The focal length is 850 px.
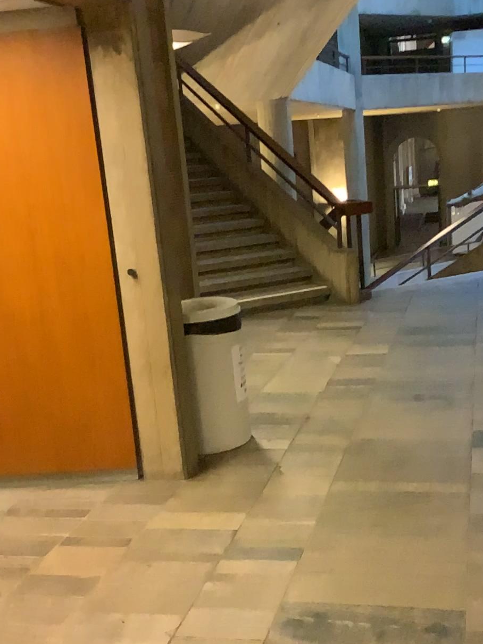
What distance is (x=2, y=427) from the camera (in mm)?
4044

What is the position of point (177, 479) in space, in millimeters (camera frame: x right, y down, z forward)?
(-293, 731, 3937)

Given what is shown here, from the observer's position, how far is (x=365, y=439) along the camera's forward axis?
4185 millimetres

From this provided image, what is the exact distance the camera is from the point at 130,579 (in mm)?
3051

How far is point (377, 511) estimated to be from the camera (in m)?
3.38

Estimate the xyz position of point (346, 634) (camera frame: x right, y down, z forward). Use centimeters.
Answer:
(32, 96, 255)

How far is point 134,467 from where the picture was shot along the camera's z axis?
4.00 meters

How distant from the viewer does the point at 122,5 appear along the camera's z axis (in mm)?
3444

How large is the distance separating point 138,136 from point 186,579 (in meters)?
1.84

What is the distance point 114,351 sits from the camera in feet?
12.8

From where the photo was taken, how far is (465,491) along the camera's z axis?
3.48m

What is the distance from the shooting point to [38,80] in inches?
145

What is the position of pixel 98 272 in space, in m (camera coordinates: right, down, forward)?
(-0.64, -0.22, 3.83)
